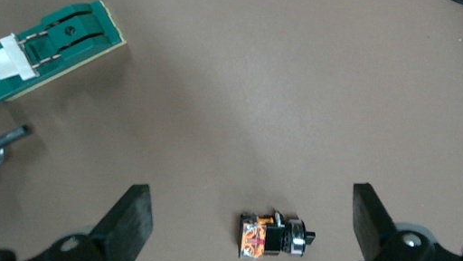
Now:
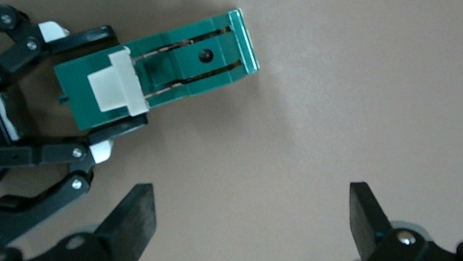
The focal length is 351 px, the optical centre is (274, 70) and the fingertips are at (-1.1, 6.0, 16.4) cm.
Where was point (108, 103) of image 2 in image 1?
[4, 73]
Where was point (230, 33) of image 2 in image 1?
[90, 14]
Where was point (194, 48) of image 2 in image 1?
[61, 26]
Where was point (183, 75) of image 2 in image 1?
[57, 47]
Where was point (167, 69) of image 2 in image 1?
[49, 47]
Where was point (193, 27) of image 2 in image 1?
[58, 12]
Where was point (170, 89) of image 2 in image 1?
[51, 59]
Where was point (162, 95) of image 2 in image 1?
[48, 65]
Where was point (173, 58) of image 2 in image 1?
[50, 38]
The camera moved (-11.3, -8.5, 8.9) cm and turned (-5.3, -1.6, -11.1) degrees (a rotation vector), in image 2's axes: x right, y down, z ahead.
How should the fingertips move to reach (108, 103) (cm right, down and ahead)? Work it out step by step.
Same point in image 1: (4, 73)
Lens distortion: small
Without the rotation = (4, 73) rotated by (5.3, 1.6, 11.1) degrees = (24, -10)
Shift in y = -10 − 103 = -113 px
Pixels from centre = -10 − 70 = -80 px
Depth = (focal length × move down − pixels from centre × move ahead) ÷ shift = (351 × (-8.5) − (-80) × 8.9) ÷ (-113) = (-2983.5 − (-712)) ÷ (-113) = -2271.5 ÷ (-113) = 20.1 cm
Right of the camera = (x − centre x) × depth ÷ focal length = (108 − 274) × 20.1 ÷ 351 = -9.5 cm
Down from the camera = (y − centre y) × depth ÷ focal length = (103 − 70) × 20.1 ÷ 351 = 1.9 cm
Offset = (right, down, depth) − fingertips = (-9.5, 1.9, 20.1) − (-1.1, 6.0, 16.4) = (-8.4, -4.1, 3.7) cm
Between the fingers? no
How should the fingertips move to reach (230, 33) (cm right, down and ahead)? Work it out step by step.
Same point in image 1: (90, 14)
Lens distortion: small
Without the rotation = (90, 14) rotated by (5.3, 1.6, 11.1) degrees = (115, -53)
Shift in x = 115 − 230 = -115 px
Pixels from centre = 115 − 274 = -159 px
Depth = (focal length × move right − pixels from centre × move ahead) ÷ shift = (351 × (-11.3) − (-159) × 8.9) ÷ (-115) = (-3966.3 − (-1415.1)) ÷ (-115) = -2551.2 ÷ (-115) = 22.2 cm
Right of the camera = (x − centre x) × depth ÷ focal length = (230 − 274) × 22.2 ÷ 351 = -2.8 cm
Down from the camera = (y − centre y) × depth ÷ focal length = (33 − 70) × 22.2 ÷ 351 = -2.3 cm
Offset = (right, down, depth) − fingertips = (-2.8, -2.3, 22.2) − (-1.1, 6.0, 16.4) = (-1.7, -8.3, 5.8) cm
Between the fingers? no
